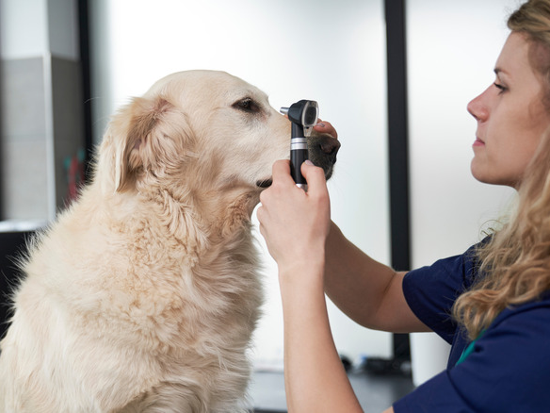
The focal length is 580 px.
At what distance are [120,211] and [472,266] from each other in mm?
719

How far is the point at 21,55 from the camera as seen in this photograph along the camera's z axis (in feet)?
10.0

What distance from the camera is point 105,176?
118 centimetres

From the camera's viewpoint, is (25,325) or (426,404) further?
(25,325)

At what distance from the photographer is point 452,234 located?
111 inches

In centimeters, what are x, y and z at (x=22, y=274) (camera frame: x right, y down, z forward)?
(-88, 24, 195)

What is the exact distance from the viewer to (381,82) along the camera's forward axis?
9.49 feet

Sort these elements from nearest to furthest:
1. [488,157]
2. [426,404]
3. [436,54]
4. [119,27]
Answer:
[426,404], [488,157], [436,54], [119,27]

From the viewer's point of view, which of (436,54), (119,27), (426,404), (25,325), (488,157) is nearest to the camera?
(426,404)

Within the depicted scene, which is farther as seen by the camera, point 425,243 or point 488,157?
point 425,243

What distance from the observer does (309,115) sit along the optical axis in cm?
106

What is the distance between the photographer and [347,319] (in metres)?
2.95

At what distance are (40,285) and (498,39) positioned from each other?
2.37 m

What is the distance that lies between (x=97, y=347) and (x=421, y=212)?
212 centimetres

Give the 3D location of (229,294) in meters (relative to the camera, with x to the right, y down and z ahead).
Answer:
(-0.10, 0.19, 1.23)

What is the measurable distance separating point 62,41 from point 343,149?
1.71 metres

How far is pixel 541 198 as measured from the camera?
2.62ft

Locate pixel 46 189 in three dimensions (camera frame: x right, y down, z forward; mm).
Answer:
(-1253, -91, 3090)

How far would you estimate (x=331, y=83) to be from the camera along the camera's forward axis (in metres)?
2.94

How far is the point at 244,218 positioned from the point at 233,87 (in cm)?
29

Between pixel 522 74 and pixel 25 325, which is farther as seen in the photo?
pixel 25 325

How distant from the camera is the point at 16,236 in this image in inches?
86.3

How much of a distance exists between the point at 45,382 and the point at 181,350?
0.28 meters
